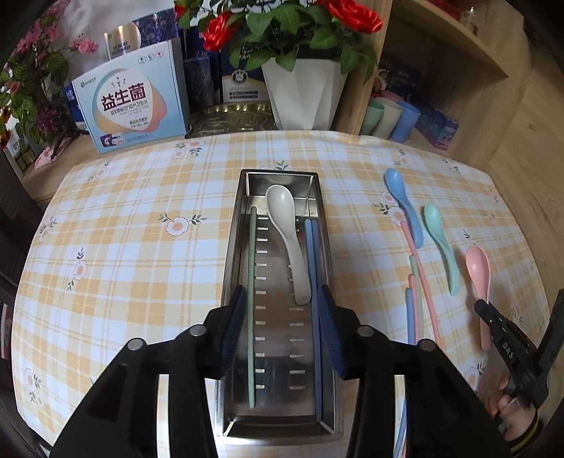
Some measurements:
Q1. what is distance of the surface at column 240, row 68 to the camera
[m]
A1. 0.458 metres.

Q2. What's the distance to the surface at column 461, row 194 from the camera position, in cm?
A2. 35.6 centimetres.

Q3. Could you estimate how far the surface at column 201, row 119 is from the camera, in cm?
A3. 46.7 centimetres.

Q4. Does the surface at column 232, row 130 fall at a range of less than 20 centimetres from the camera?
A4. No.

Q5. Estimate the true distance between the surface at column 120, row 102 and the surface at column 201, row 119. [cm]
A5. 21.8 centimetres.

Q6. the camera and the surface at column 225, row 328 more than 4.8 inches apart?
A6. No.

